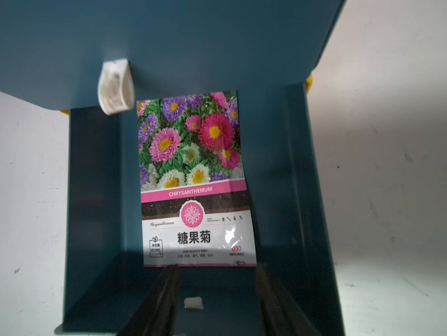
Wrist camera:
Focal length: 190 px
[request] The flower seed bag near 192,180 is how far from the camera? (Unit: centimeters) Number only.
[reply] 18.8
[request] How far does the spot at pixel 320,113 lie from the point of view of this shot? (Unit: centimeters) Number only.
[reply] 17.6
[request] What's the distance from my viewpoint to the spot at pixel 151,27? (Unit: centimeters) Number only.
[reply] 6.7
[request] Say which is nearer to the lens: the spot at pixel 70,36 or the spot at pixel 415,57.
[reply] spot at pixel 70,36
